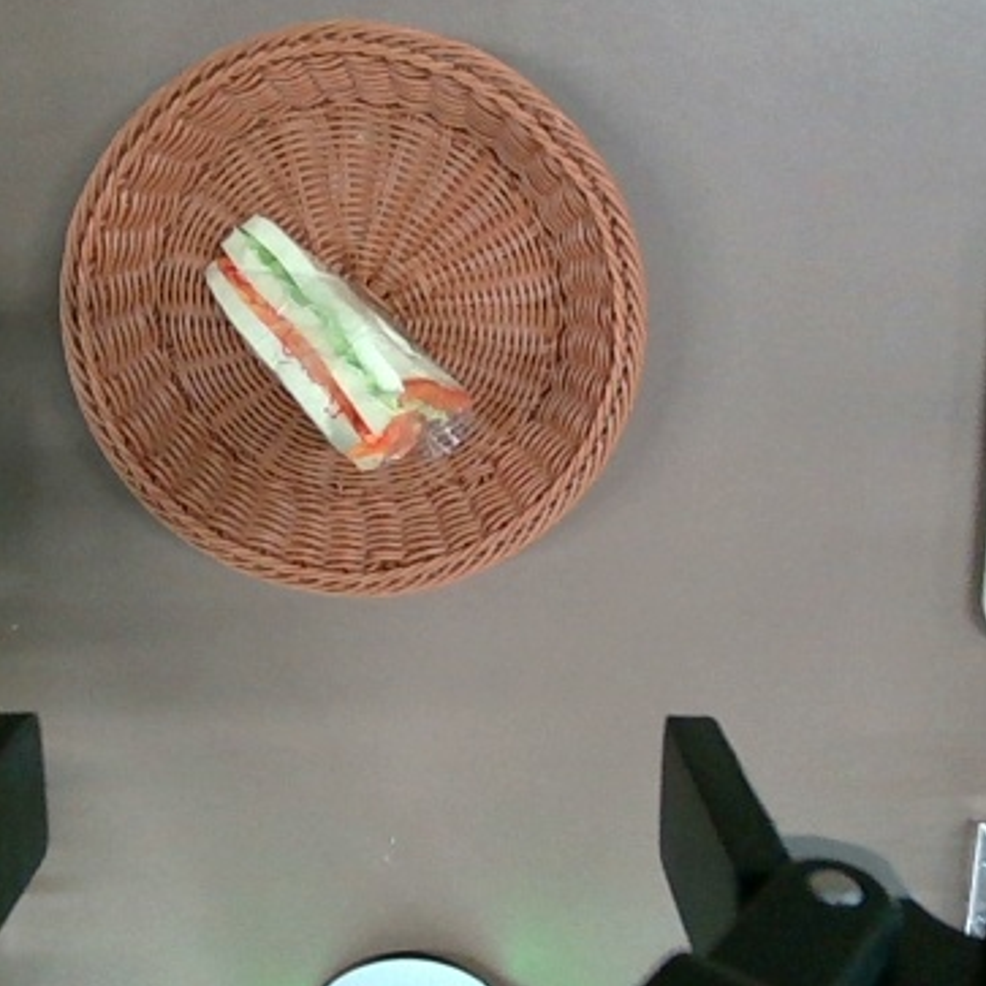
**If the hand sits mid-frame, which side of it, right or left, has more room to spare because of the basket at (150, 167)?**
Right

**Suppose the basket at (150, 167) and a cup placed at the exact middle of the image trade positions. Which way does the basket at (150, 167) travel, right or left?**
Right

